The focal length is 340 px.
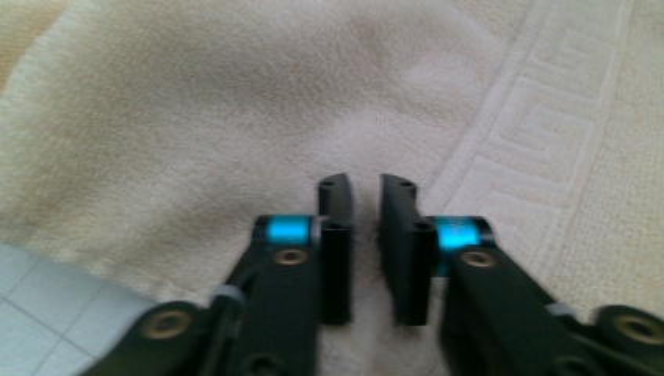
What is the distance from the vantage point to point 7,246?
92 mm

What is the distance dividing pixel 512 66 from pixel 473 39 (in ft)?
0.07

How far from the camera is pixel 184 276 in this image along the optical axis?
0.299 feet

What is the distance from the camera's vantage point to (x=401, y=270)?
0.08 m

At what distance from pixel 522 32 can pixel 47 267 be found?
20.4cm

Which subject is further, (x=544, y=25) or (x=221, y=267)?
(x=544, y=25)

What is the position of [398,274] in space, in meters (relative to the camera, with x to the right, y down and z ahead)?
(0.016, 0.021, 0.084)

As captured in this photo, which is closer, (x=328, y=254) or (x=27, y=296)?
(x=328, y=254)

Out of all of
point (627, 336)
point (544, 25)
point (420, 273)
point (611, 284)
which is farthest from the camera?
point (544, 25)

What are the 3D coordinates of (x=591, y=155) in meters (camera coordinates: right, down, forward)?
(0.099, -0.012, 0.128)

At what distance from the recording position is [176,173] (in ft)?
0.32

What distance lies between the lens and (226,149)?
0.10 meters

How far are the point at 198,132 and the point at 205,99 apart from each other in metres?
0.01

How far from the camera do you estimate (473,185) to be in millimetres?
110

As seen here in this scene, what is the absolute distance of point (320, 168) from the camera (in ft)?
0.36

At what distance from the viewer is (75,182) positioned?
9.4 cm

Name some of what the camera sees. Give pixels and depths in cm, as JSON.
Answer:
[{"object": "mat", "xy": [49, 314], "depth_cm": 10.0}]

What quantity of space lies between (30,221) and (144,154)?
33mm
